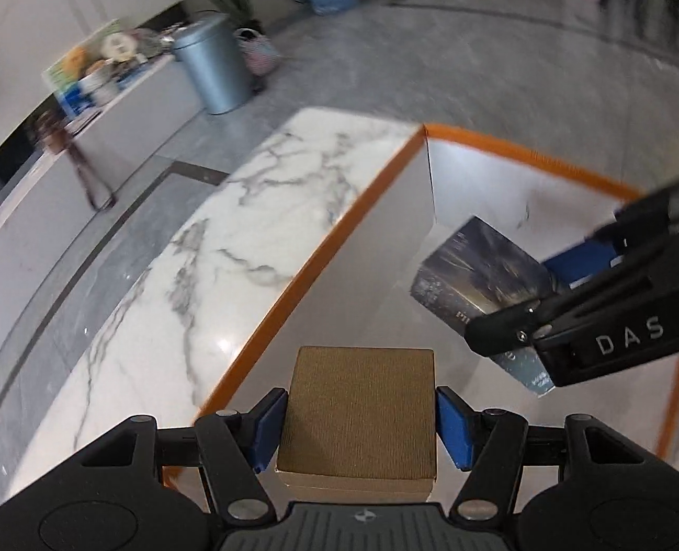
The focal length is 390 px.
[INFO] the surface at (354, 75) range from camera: 142.3 centimeters
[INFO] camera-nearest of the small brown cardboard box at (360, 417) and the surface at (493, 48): The small brown cardboard box at (360, 417)
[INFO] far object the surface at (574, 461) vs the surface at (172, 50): The surface at (172, 50)
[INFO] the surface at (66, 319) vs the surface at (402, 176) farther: The surface at (66, 319)
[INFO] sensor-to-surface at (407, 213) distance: 30.5 centimeters
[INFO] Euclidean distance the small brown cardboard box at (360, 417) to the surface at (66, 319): 133.9 centimeters
